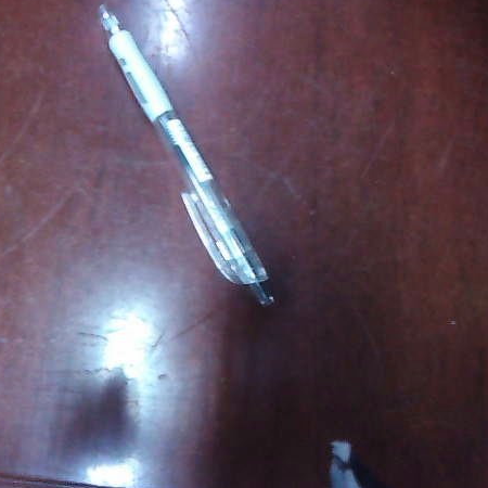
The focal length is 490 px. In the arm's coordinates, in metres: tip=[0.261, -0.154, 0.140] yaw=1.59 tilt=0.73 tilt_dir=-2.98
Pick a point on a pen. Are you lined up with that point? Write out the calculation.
Pen: at (227, 244)
Spot straight below the gripper: (192, 410)
Offset right in the image ≈ 0.012 m
Offset up in the image ≈ 0.064 m
Image right, in the arm's axes = (cos(yaw), sin(yaw)) = (cos(1.59), sin(1.59)) = (-0.019, 1.000)
Image up, in the arm's axes = (-sin(yaw), cos(yaw)) = (-1.000, -0.019)
Move = offset right * image right + offset up * image up = 0.012 * (-0.019, 1.000) + 0.064 * (-1.000, -0.019) = (-0.064, 0.011) m
Goal = tip + move = (0.261, -0.154) + (-0.064, 0.011) = (0.197, -0.143) m
Length of the move = sqrt((-0.064)^2 + 0.011^2) = 0.065 m
Lined up (within 0.02 m)? 0.065 >= 0.02, so no
